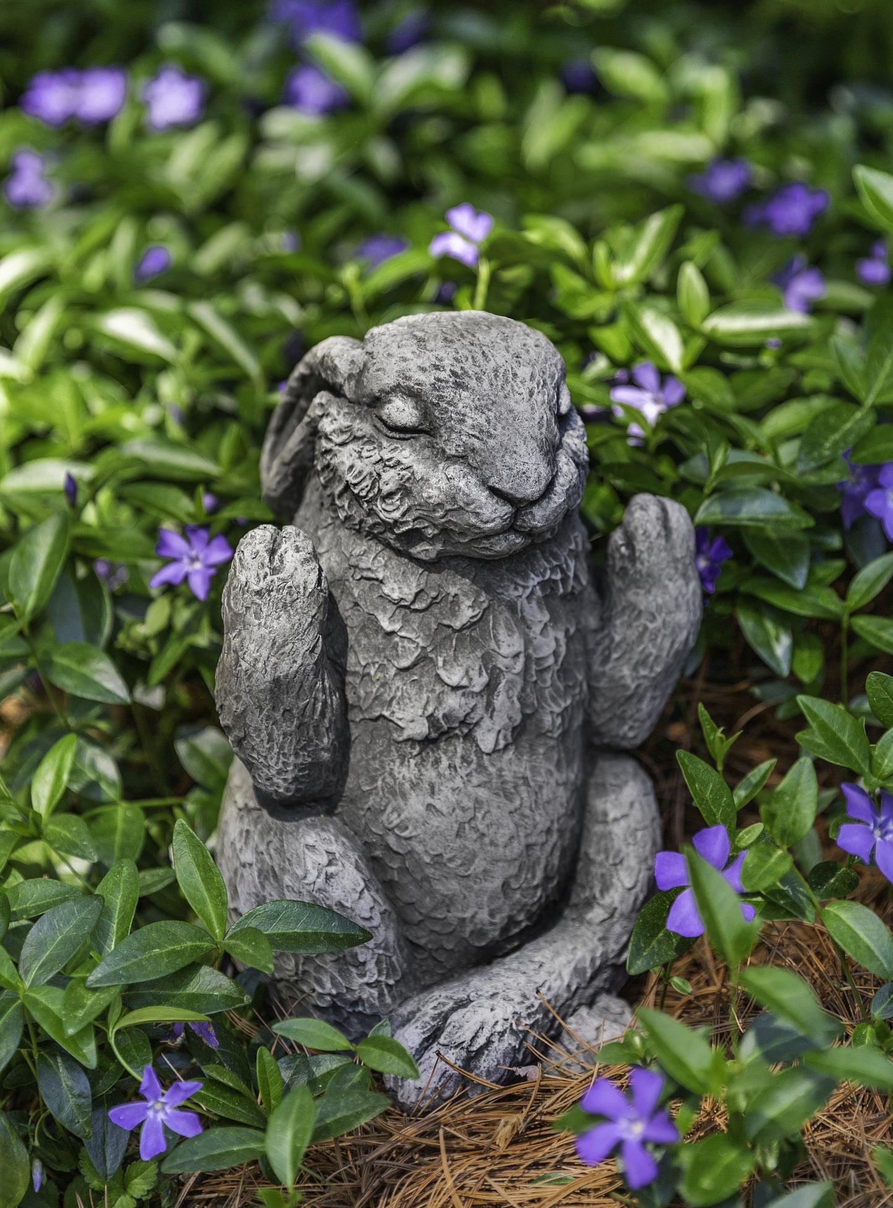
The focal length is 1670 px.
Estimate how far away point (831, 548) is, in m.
0.641
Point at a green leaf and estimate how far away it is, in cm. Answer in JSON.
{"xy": [302, 927], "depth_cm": 51.2}
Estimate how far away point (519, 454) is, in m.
0.513
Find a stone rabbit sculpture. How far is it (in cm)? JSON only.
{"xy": [447, 692], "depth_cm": 53.5}
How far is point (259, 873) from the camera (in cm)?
54.7
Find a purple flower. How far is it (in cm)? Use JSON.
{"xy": [627, 1125], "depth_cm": 45.6}
